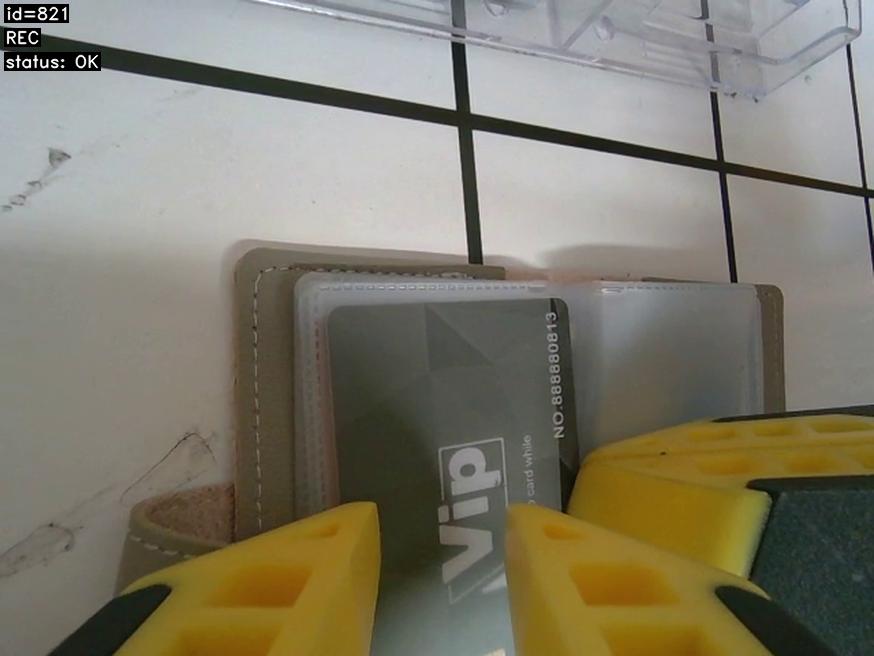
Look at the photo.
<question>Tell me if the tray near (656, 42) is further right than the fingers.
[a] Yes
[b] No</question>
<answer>a</answer>
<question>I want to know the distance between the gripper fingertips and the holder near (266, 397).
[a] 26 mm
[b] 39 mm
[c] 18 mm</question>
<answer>b</answer>
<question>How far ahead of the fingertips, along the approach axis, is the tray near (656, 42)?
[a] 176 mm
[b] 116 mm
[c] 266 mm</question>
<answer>b</answer>
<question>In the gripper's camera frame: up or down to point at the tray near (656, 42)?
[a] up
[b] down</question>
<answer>a</answer>
